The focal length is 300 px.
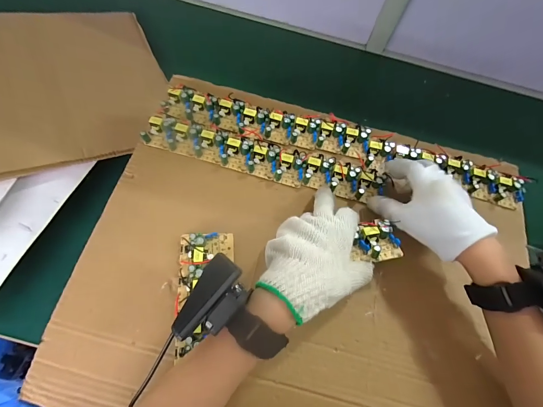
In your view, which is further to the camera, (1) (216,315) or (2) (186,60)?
(2) (186,60)

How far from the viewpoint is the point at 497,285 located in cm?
27.7

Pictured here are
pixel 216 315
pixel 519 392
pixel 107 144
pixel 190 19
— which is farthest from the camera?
pixel 190 19

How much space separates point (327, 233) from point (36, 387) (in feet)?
1.045

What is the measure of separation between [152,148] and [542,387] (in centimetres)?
46.4

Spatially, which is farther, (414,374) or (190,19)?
(190,19)

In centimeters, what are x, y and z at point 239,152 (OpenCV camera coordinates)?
(-4.1, -6.6, 39.1)

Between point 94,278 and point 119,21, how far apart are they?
1.995 ft

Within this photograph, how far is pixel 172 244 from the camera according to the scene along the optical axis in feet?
1.122

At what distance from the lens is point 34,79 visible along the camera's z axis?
0.538m

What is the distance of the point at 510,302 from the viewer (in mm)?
272

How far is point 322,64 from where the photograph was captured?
820 mm

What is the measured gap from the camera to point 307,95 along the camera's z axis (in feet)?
2.813

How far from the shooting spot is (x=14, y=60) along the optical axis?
0.536m

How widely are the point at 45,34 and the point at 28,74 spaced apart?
0.307 ft

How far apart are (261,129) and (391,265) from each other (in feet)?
0.775

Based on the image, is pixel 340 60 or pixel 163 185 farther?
pixel 340 60

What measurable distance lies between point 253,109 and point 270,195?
0.402ft

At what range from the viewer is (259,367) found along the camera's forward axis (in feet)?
1.010

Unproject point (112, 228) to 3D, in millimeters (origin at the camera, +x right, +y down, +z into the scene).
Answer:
(-178, 28, 339)

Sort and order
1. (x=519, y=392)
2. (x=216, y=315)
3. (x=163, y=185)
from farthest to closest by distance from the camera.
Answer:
(x=163, y=185) > (x=519, y=392) > (x=216, y=315)

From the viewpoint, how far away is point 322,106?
33.68 inches

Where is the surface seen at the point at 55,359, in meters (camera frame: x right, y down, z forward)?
(-0.213, 0.154, 0.299)
